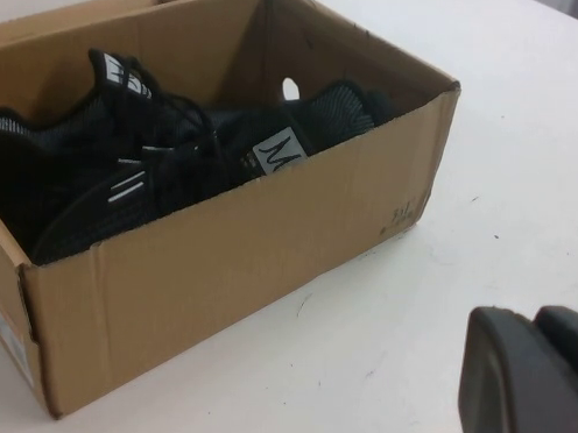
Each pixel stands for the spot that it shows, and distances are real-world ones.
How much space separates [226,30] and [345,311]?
263 mm

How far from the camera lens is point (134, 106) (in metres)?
0.485

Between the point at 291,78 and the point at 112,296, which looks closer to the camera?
the point at 112,296

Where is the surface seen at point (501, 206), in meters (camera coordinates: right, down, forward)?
(0.176, -0.008, 0.598)

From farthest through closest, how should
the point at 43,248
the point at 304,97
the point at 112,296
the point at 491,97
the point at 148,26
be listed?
the point at 491,97 → the point at 304,97 → the point at 148,26 → the point at 43,248 → the point at 112,296

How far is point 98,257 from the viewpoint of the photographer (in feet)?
1.122

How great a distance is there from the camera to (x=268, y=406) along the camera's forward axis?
427 mm

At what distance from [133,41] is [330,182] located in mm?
211

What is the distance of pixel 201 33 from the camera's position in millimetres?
581

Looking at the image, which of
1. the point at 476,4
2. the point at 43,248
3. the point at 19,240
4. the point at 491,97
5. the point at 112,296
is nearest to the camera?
the point at 112,296

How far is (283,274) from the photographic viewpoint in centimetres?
47.4

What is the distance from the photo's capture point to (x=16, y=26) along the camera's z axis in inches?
26.69

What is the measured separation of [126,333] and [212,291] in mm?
59

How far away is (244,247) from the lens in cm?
42.1

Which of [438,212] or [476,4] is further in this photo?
[476,4]

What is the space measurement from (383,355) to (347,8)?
533 millimetres

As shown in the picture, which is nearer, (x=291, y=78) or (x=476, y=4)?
(x=291, y=78)

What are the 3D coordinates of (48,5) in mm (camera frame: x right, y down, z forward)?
(-255, -225, 745)

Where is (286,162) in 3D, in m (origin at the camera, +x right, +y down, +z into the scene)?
(-0.002, -0.034, 0.440)

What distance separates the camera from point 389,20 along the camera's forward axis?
855 millimetres

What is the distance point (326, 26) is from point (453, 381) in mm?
284

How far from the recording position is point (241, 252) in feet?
1.386

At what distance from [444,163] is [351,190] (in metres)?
0.202
